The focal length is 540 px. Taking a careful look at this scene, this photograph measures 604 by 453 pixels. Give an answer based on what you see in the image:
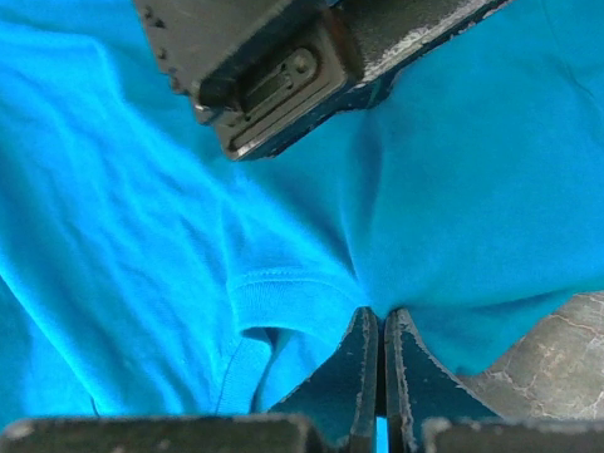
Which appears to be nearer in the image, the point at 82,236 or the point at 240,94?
the point at 240,94

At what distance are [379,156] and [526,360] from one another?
0.097 m

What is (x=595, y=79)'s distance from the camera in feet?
0.604

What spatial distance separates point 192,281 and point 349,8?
0.145m

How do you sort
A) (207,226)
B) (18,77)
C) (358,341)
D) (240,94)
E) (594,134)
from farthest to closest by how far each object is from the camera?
(18,77) > (207,226) > (594,134) > (240,94) > (358,341)

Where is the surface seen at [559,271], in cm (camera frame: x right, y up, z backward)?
(8.9, -1.5, -17.7)

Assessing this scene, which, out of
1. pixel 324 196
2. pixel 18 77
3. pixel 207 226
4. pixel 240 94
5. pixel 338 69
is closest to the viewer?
pixel 338 69

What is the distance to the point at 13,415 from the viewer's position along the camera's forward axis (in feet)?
0.854

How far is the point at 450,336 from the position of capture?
193 mm

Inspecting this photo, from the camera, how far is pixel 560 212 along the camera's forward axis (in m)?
0.179

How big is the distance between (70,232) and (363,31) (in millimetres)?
181

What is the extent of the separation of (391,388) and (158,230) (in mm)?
182

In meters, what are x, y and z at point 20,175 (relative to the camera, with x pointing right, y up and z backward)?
(-0.125, 0.023, -0.270)

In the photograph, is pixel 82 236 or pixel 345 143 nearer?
pixel 345 143

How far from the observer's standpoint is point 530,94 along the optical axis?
0.627ft

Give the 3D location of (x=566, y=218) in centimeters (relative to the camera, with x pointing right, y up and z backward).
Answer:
(9.2, 0.3, -17.8)

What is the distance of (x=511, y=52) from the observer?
0.195 m

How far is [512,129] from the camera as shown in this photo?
7.51 inches

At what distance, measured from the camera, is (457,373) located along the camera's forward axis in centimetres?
20.1

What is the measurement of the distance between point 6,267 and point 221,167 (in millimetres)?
101

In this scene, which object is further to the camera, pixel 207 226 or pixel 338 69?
pixel 207 226

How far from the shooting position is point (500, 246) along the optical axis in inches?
7.18

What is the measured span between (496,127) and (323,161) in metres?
0.067
